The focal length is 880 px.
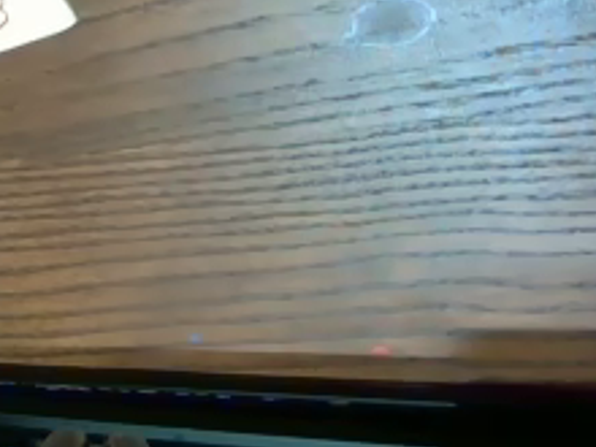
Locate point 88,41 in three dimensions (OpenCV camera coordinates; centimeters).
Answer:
(-4.5, -4.0, 18.6)

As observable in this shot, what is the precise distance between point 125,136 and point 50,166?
0.086 ft

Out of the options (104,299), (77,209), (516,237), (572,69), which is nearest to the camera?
(572,69)

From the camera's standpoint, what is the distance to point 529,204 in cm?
19.7

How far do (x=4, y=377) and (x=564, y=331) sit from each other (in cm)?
17.4

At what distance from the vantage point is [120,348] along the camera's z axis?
0.268 metres

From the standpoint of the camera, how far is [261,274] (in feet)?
0.754

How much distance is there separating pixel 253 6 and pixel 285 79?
18mm

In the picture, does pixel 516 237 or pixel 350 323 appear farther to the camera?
pixel 350 323

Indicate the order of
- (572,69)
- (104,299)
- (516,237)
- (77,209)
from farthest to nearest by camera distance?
(104,299) > (77,209) > (516,237) > (572,69)

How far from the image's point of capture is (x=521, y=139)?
186 mm

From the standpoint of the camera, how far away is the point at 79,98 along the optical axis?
19.8 centimetres

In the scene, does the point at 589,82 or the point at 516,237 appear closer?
the point at 589,82

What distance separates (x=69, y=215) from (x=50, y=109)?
36 millimetres

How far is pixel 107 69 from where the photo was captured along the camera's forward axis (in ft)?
0.625

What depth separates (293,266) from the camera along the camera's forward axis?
0.225m

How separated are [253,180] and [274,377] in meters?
0.076

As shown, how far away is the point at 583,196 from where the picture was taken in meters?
0.193

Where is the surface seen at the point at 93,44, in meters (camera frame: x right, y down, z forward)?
(-0.044, -0.039, 0.186)

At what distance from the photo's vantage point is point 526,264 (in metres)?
0.210

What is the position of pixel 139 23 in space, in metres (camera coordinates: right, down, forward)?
(-0.033, -0.042, 0.180)

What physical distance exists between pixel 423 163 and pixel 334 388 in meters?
0.084
